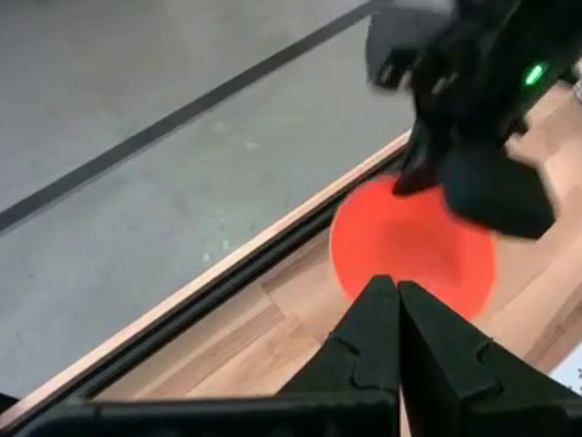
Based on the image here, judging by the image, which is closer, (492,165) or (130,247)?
(492,165)

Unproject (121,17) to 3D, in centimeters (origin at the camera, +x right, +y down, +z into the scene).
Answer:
(-71.7, -86.8, 218.6)

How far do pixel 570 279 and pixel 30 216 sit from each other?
65.71 inches

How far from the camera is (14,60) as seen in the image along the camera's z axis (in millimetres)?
2122

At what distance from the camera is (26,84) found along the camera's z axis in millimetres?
2036

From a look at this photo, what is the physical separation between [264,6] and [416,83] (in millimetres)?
2032

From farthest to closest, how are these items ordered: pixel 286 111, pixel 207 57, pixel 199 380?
pixel 207 57 → pixel 286 111 → pixel 199 380

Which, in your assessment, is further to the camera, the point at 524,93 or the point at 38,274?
the point at 38,274

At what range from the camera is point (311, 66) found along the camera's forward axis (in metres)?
1.877

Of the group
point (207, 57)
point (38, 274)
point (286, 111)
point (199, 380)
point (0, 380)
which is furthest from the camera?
point (207, 57)

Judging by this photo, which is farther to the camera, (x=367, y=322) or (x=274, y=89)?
(x=274, y=89)

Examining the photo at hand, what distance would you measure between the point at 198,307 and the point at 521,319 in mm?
312

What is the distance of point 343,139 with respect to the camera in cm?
166.8

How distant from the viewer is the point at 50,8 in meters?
2.274

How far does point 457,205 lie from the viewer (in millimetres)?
233

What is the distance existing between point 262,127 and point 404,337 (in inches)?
67.06

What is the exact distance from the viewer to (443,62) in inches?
9.58

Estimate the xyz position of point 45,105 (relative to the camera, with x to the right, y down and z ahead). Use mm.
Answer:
(-916, -428, 1961)

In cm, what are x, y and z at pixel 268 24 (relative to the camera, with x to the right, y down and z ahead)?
(-8.7, -80.9, 204.4)

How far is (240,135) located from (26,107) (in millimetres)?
857

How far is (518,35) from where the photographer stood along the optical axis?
23.5cm

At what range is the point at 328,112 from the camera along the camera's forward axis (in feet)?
5.723

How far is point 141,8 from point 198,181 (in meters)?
1.019
